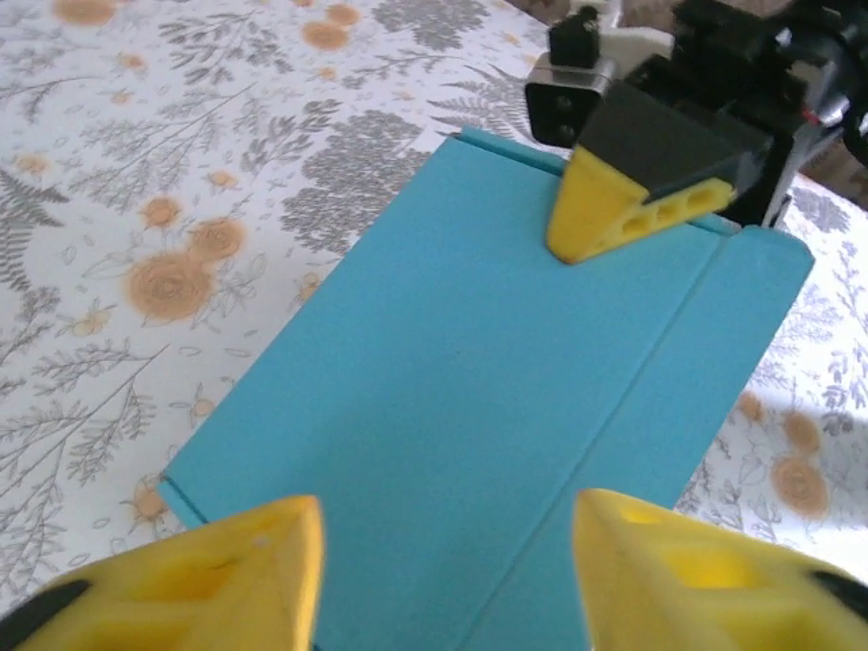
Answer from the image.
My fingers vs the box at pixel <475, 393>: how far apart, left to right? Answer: 0.4 inches to the right.
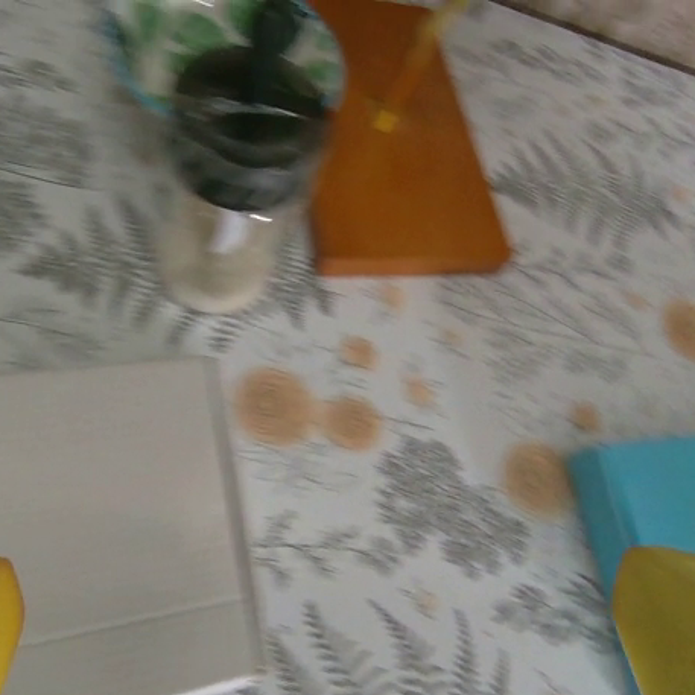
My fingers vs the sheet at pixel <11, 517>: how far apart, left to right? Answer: 4.3 inches to the left.
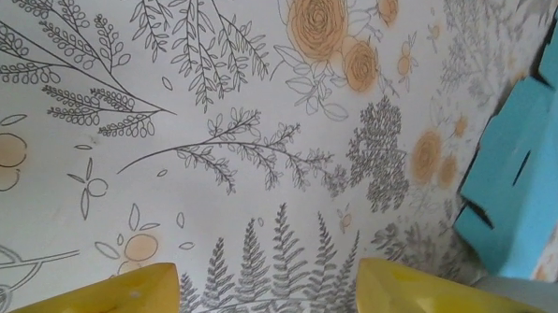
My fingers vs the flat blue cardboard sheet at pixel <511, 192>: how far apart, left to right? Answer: 9.1 inches to the right.
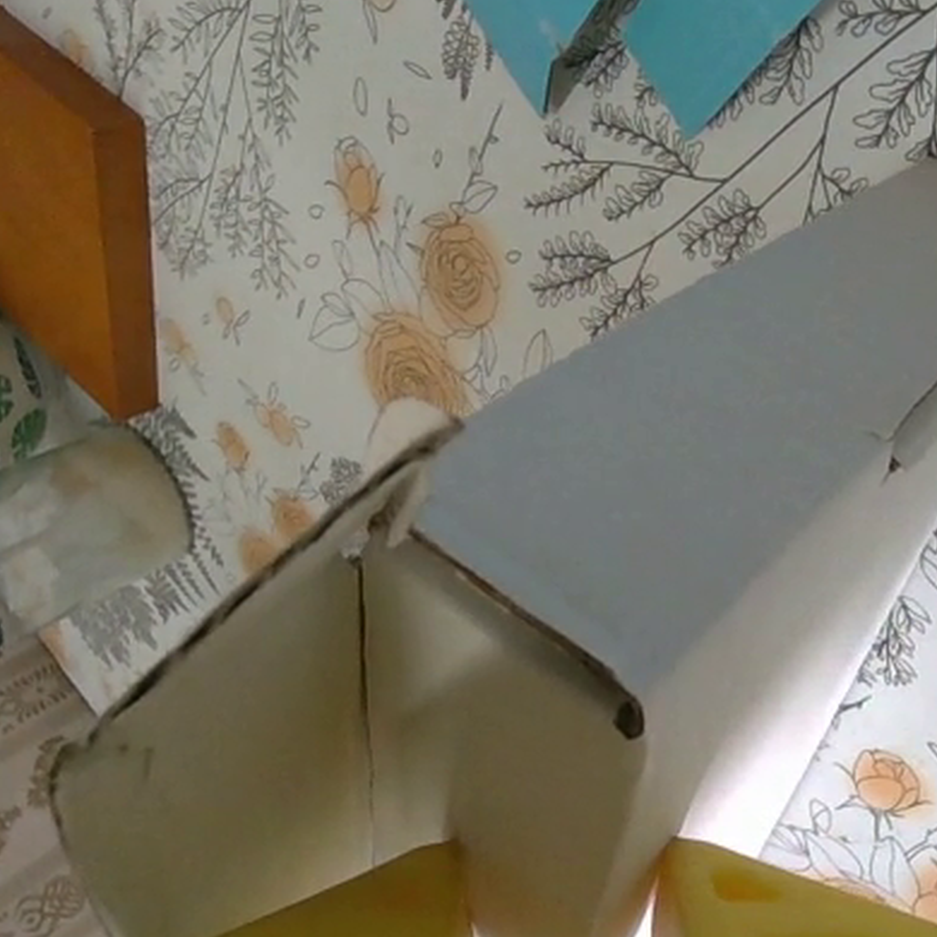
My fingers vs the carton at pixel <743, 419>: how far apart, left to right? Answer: 0.6 inches to the right.
